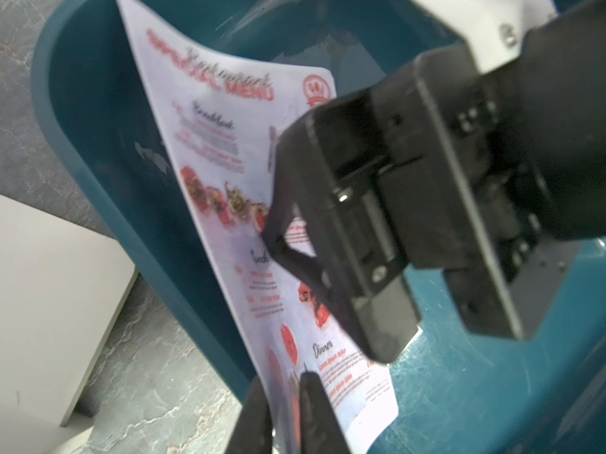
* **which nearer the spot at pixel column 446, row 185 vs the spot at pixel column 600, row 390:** spot at pixel column 446, row 185
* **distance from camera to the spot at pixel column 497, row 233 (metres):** 0.07
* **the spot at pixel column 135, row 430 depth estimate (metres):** 0.18
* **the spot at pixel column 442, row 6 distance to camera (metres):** 0.07
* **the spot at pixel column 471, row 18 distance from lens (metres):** 0.07
